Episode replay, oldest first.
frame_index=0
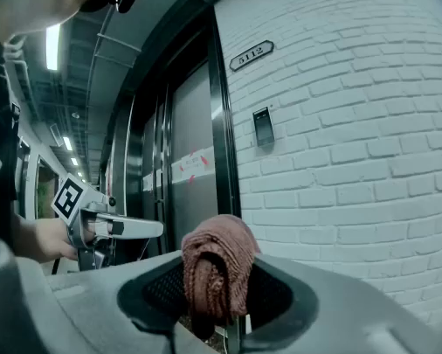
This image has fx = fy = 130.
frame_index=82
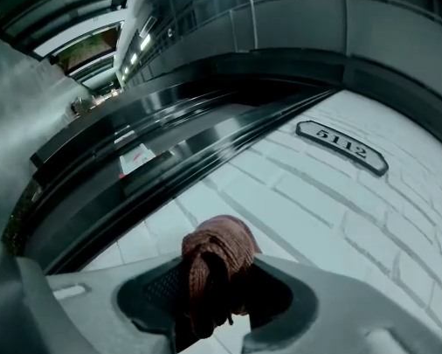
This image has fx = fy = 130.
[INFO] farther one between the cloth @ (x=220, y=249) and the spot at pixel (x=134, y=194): the spot at pixel (x=134, y=194)
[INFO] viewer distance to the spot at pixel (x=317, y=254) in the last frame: 13.1 centimetres
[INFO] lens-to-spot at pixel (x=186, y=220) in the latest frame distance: 19.7 centimetres
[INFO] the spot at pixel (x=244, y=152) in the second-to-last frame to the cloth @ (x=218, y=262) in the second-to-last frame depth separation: 50.7 centimetres
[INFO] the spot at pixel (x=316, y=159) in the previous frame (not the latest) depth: 39.1 centimetres
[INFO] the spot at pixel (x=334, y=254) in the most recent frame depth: 12.5 centimetres
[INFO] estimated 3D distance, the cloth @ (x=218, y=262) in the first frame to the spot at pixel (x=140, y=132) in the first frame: 265.1 centimetres
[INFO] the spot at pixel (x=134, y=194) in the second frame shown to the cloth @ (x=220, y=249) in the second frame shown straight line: 19.4 centimetres
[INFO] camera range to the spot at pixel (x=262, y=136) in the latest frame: 32.4 centimetres
